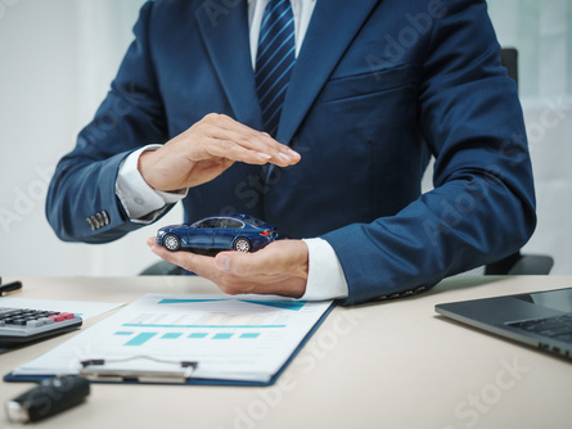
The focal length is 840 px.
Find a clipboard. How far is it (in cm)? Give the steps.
Location: (170, 371)
Endpoints: (3, 379), (316, 330)
Size in the image = sqrt((316 - 3)^2 + (379 - 330)^2) = 317 px
Real size ≈ 28.7 cm
Depth = focal length * real size / size in the image = 840 * 28.7 / 317 = 76.1 cm
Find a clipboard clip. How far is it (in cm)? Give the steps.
Location: (136, 374)
Endpoints: (80, 370), (192, 371)
Size in the image = sqrt((192 - 80)^2 + (371 - 370)^2) = 112 px
Real size ≈ 10.1 cm
Depth = focal length * real size / size in the image = 840 * 10.1 / 112 = 75.8 cm
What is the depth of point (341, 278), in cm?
95.9
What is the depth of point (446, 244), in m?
0.999
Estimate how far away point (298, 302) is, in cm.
98.5
